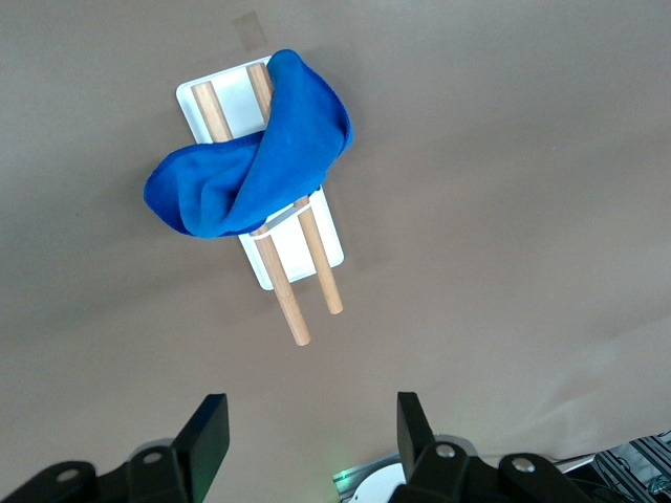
Operator: Distance from camera to the spot at x=550, y=81: does it exceed 100 centimeters? Return a boolean.
Robot: False
Operator: Depth-wise, the spot at x=329, y=469 or the rack at x=314, y=236: which comes first? Answer in a sentence.
Robot: That would be the rack at x=314, y=236.
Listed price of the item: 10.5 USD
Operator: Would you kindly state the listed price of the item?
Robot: The listed price of the item is 10.5 USD.
Operator: From where this photo was taken, how far away is the towel at x=251, y=173, in cm? Answer in a sentence.
Robot: The towel at x=251, y=173 sits about 27.3 centimeters away.
Operator: Not the pixel distance, the real one: how far is the towel at x=251, y=173 from the spot at x=43, y=205, in cm? Tell me briefly.
Robot: Close to 27.0 centimeters.
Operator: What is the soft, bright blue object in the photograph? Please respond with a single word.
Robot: Cloth
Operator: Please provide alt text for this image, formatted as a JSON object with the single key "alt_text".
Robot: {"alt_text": "A blue cloth hanging over wooden rods on a white base, viewed from above, with black gripper fingers in the foreground."}
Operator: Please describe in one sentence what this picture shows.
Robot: A blue cloth is draped over two wooden rods attached to a white base on a plain greyish-beige surface, with black gripper fingers visible at the bottom edge.
